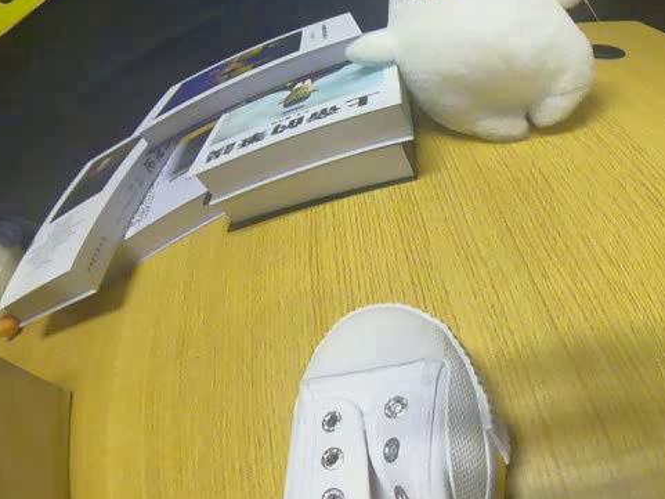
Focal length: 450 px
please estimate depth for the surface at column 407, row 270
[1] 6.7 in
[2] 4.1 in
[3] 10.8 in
[3]
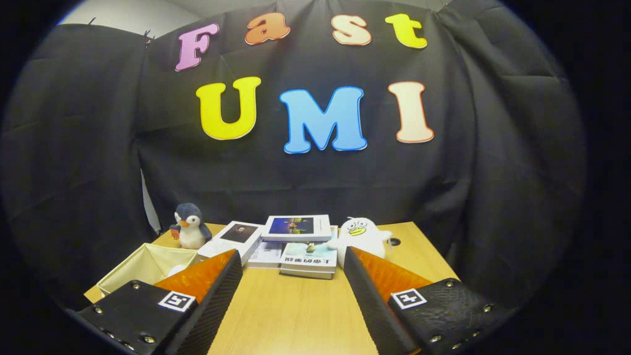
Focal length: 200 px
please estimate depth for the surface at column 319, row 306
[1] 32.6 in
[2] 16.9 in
[2]
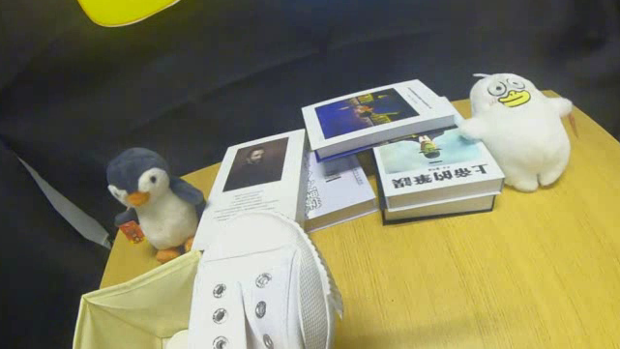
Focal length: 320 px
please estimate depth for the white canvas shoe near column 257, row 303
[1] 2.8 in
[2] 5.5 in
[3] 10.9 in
[2]
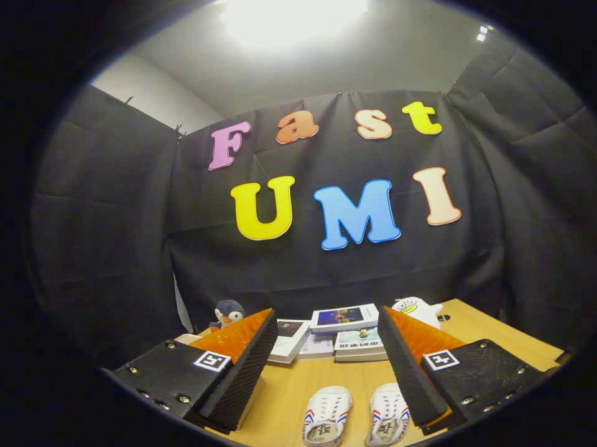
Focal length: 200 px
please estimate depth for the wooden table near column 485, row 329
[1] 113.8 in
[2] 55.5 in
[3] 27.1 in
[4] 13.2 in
[4]
